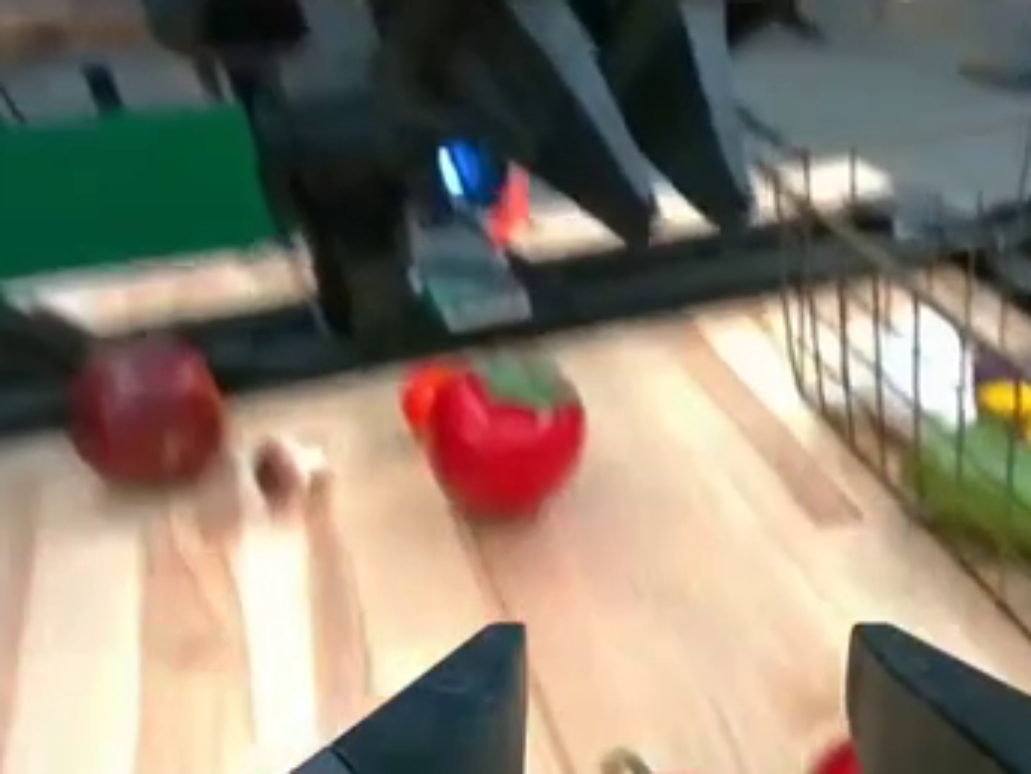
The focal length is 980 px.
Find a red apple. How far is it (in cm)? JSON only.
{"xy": [141, 395], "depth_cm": 42.7}
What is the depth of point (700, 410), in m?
0.502
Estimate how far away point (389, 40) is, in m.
0.230
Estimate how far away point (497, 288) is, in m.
0.548
